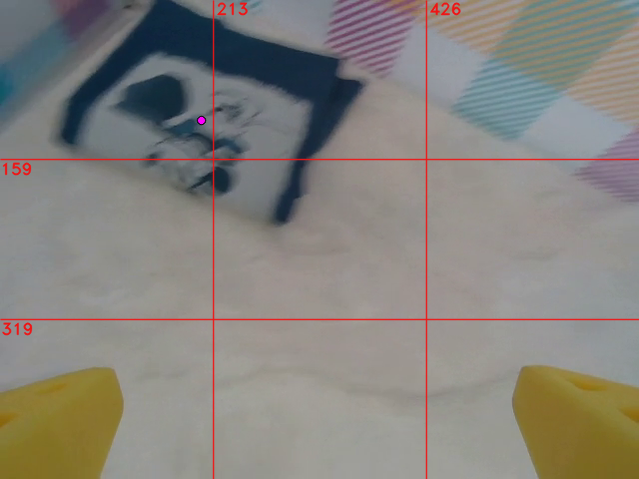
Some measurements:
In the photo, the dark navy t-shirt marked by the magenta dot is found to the left of the gripper.
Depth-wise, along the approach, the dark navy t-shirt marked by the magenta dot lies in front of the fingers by 30.5 cm.
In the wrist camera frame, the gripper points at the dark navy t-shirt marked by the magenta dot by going up.
